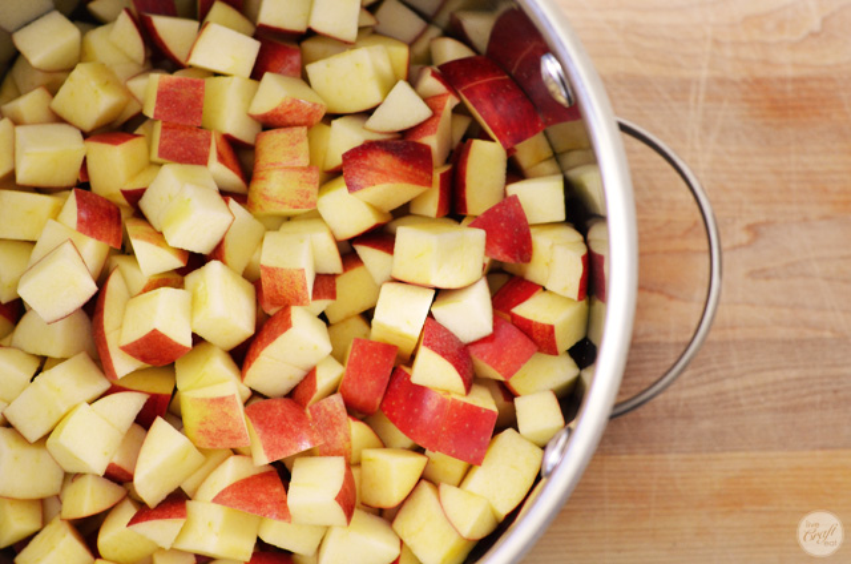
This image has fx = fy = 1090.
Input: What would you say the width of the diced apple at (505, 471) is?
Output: 2.6 cm
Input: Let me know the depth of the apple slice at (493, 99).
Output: 41.1 cm
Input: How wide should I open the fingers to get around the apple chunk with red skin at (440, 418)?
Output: 2.1 cm
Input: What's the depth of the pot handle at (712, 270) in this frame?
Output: 38.5 cm
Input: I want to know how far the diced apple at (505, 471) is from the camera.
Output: 39.5 cm
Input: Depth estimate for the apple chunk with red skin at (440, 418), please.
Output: 39.3 cm
